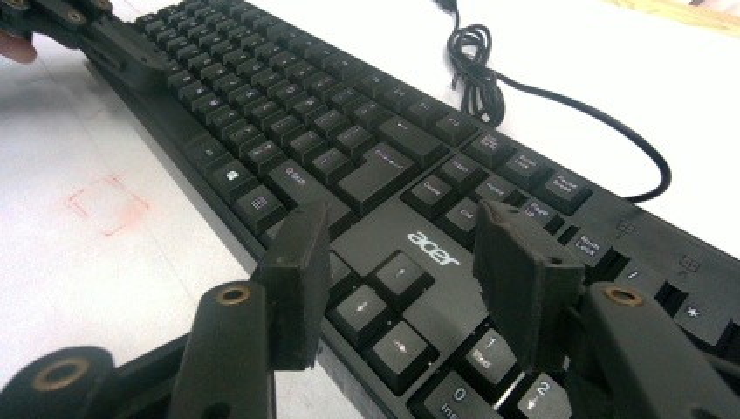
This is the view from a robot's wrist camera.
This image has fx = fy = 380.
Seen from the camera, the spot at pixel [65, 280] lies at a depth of 167 millimetres.
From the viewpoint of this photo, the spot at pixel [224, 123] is 205 millimetres away.
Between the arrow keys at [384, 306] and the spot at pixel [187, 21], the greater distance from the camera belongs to the spot at pixel [187, 21].
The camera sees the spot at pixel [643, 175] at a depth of 192 millimetres.
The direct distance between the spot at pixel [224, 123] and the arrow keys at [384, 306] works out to 137 millimetres.
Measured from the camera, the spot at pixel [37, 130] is 242 millimetres away.
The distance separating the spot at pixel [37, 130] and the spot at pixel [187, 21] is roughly 127 millimetres.
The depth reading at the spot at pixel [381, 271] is 140 millimetres.
